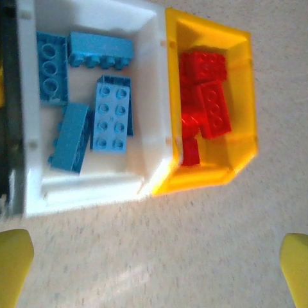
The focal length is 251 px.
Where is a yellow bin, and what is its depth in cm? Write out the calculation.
Position in the image: (243, 96)
Edges: (203, 186), (216, 23)
Apparent size = sqrt((216 - 203)^2 + (186 - 23)^2) = 164 px
True size: about 18.1 cm
Distance from the camera = focal length * true size / apparent size = 251 * 18.1 / 164 = 27.7 cm
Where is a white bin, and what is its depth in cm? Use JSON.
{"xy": [91, 193], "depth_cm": 22.7}
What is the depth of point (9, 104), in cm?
16.6
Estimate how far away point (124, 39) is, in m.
0.251
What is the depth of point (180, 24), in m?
0.238
